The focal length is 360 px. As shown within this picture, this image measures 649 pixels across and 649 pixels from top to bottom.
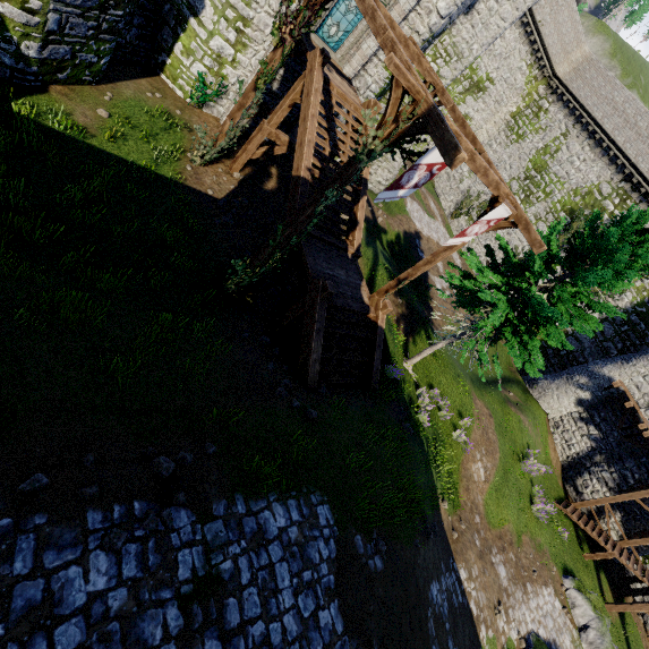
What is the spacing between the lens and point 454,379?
729 inches

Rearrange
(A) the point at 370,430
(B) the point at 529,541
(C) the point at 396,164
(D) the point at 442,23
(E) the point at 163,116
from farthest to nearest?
(C) the point at 396,164
(B) the point at 529,541
(D) the point at 442,23
(E) the point at 163,116
(A) the point at 370,430

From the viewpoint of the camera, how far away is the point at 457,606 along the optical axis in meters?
11.0

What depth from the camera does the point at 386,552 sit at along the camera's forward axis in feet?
25.9

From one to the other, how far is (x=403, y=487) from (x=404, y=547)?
1554mm

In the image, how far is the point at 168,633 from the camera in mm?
4248

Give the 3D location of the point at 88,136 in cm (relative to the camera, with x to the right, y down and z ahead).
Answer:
(-705, -564, 1092)

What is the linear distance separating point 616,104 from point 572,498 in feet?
98.1

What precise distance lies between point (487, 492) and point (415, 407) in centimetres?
607

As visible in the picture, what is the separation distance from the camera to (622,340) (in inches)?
1033

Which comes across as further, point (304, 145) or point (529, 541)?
point (529, 541)

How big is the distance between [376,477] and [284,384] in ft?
10.7

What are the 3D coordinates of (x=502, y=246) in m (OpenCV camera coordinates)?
(6.84, -3.01, 13.77)

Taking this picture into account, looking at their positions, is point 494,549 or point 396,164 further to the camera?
point 396,164

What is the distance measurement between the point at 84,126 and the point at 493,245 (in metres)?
32.5

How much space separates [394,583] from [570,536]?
2028cm

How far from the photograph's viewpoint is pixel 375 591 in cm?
707

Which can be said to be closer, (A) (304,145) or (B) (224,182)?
(A) (304,145)

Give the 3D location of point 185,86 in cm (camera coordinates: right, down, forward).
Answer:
(-575, -984, 1498)

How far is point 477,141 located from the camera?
1252 centimetres

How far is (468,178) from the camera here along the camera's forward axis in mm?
36396

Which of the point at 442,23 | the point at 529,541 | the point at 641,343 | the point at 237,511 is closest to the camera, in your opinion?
the point at 237,511

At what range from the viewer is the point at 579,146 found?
29822mm
